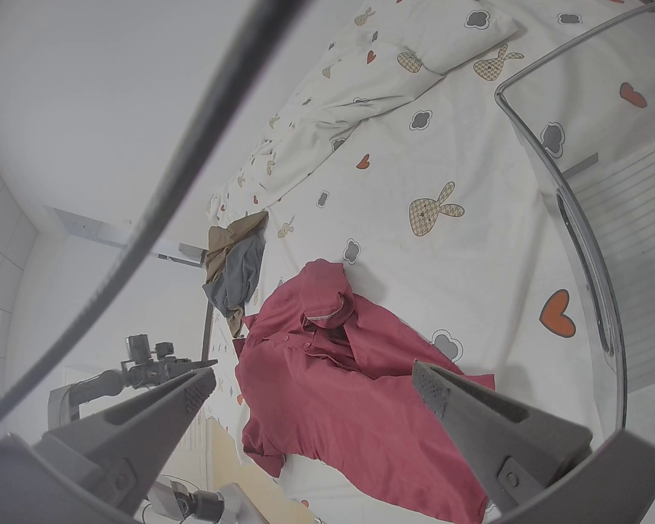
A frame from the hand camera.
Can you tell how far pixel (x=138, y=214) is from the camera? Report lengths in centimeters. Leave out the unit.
162.8

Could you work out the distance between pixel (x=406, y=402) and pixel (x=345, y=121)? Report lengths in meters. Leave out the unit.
0.546

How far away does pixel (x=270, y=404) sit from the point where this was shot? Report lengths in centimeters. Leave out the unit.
43.7

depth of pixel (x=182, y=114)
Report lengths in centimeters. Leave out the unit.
88.0

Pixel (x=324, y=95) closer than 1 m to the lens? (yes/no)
yes

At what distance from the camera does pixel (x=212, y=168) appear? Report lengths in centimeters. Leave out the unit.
126.2

